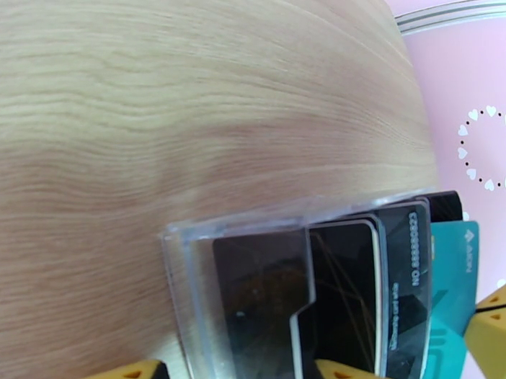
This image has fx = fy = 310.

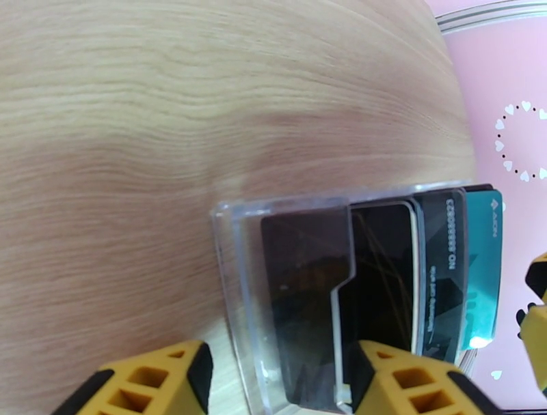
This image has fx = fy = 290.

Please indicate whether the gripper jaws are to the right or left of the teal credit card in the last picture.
left

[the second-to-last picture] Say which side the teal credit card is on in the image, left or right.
right

